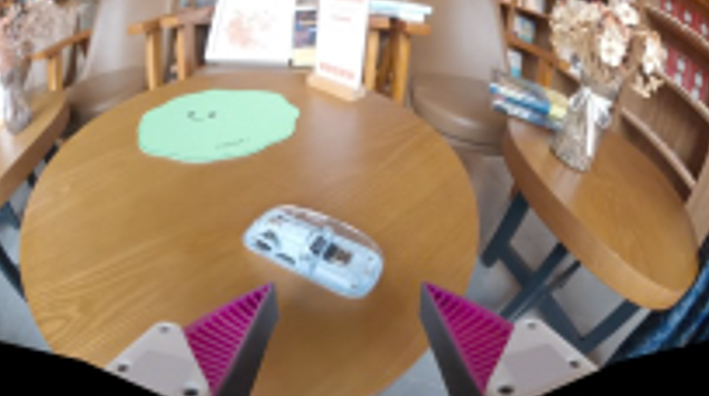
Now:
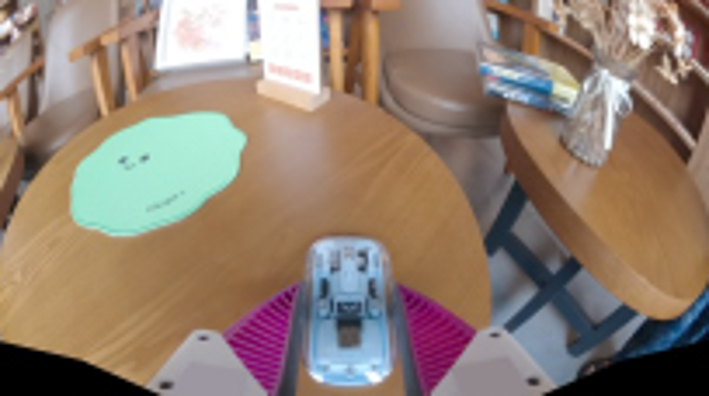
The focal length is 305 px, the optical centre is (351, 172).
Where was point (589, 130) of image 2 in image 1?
[574, 140]
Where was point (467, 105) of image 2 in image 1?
[478, 123]
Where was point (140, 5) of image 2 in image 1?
[186, 0]
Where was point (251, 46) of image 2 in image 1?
[296, 53]
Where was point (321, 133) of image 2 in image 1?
[358, 117]
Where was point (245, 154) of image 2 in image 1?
[299, 121]
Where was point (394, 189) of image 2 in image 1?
[411, 157]
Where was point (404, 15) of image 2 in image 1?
[433, 42]
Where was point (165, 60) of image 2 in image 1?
[214, 52]
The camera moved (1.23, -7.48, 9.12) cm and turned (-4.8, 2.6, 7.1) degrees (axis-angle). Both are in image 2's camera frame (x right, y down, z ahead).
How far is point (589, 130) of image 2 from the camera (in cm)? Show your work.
In image 1: (574, 140)
Lens distortion: too large to triangulate
Depth ~ 31.7 cm
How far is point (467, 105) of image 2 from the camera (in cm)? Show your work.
In image 1: (478, 123)
Lens distortion: too large to triangulate
Depth ~ 65.0 cm
